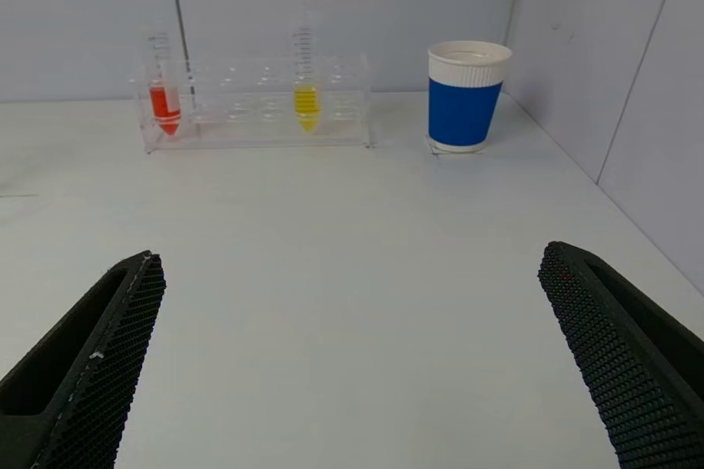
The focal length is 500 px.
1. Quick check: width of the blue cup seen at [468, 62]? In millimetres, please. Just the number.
64
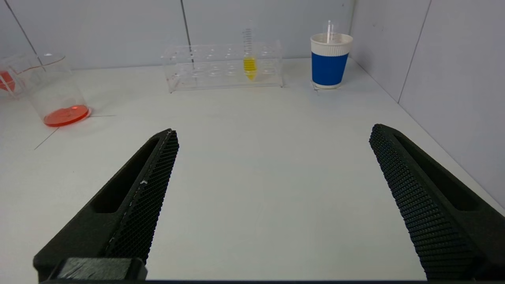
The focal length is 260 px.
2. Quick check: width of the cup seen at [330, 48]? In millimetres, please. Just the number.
63
